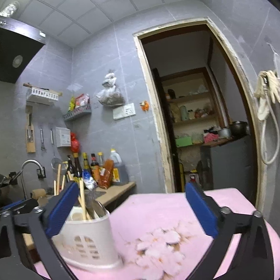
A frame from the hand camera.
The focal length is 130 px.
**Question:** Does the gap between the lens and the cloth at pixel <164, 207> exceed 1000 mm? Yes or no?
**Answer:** no

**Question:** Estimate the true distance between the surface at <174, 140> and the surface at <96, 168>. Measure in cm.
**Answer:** approximately 107.6 cm

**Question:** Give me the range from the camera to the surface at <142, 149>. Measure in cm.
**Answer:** approximately 90.1 cm

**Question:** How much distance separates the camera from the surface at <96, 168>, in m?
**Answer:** approximately 0.959 m

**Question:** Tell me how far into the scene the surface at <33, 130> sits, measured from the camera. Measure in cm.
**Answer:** approximately 72.0 cm

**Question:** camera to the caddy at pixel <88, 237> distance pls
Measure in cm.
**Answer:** approximately 15.8 cm

